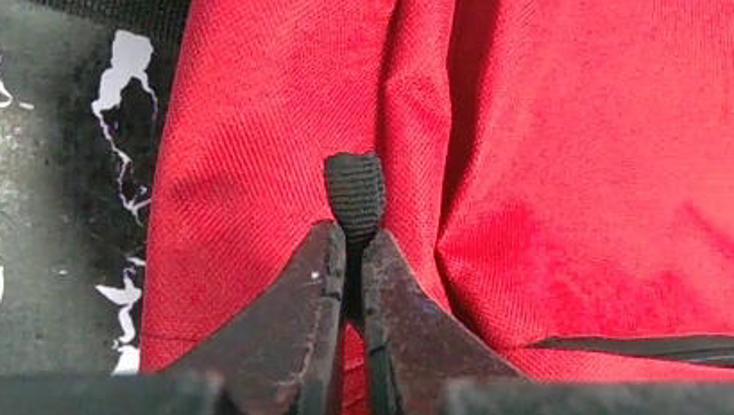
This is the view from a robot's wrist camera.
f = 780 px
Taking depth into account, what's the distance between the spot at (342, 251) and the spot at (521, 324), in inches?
5.0
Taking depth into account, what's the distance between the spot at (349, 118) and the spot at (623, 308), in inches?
5.0
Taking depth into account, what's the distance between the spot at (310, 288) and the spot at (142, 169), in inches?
4.9
